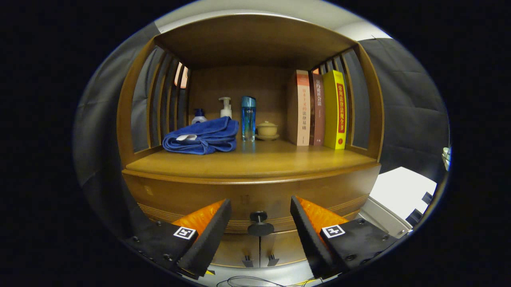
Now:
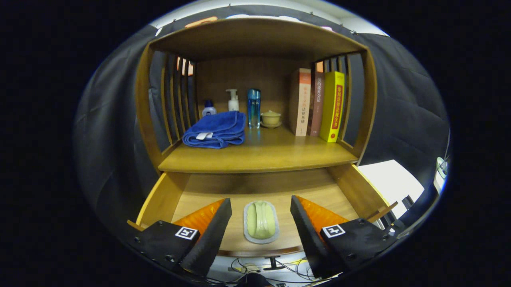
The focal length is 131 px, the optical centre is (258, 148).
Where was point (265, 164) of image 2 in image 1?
[261, 169]
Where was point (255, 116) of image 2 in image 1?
[249, 127]
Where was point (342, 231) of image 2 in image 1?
on the gripper
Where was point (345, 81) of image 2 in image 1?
[345, 80]
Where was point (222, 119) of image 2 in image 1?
[210, 123]
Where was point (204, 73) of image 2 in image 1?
[198, 83]
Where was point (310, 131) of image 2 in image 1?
[313, 140]
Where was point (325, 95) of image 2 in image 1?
[326, 97]
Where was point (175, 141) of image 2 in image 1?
[155, 145]
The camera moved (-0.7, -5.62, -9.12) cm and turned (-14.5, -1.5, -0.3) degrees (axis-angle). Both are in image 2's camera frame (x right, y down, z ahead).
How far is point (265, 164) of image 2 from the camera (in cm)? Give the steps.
Match in image 1: (261, 169)
Lens distortion: small
Corrected for the turn = (261, 169) rotated by (14.5, 1.5, 0.3) degrees = (264, 136)
Parallax in y = 136 - 164 = -28 px
Pixels from centre = 136 - 148 = -12 px
Depth = (focal length * move down - pixels from centre * move ahead) / parallax = (131 * (-5.62) - (-12) * (-9.12)) / (-28) = (-736.22 - 109.44) / (-28) = -845.66 / (-28) = 30.2 cm
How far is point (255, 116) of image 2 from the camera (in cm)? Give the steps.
Match in image 1: (249, 127)
Lens distortion: too large to triangulate
Depth ~ 54.3 cm
